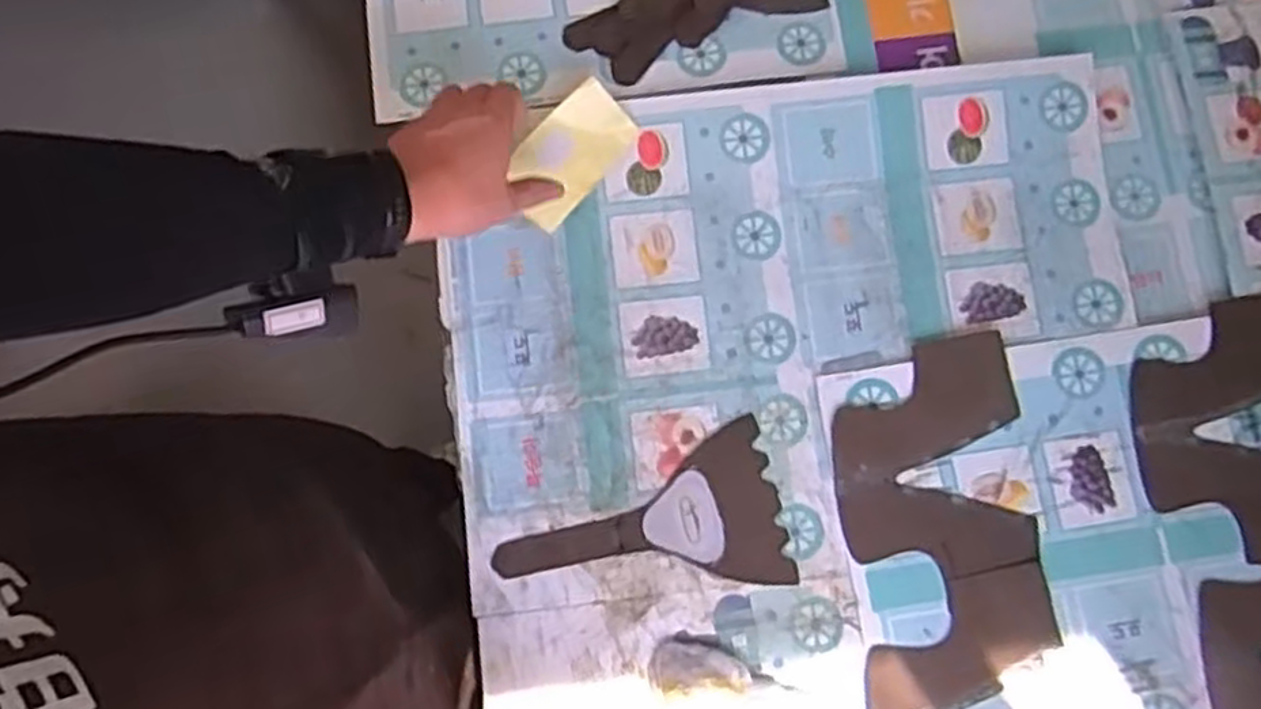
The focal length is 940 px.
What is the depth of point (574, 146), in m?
0.72
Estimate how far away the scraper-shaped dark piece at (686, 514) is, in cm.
69.1
